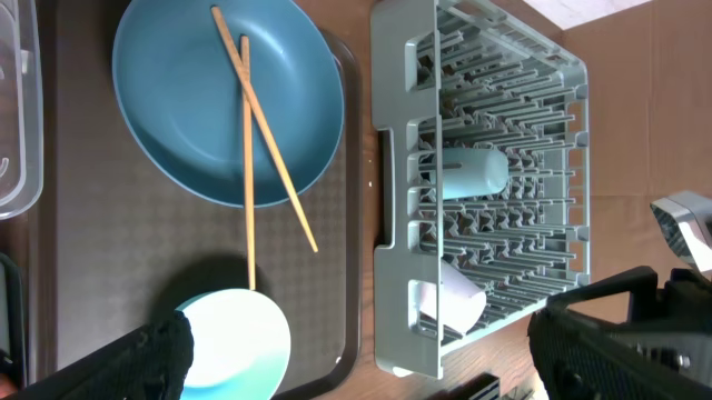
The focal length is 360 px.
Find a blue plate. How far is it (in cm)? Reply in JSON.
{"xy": [176, 83], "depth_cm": 31.2}
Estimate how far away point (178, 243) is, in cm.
31.7
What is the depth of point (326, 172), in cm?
42.1
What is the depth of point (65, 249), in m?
0.27
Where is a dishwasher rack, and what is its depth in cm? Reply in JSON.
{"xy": [481, 87], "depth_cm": 57.4}
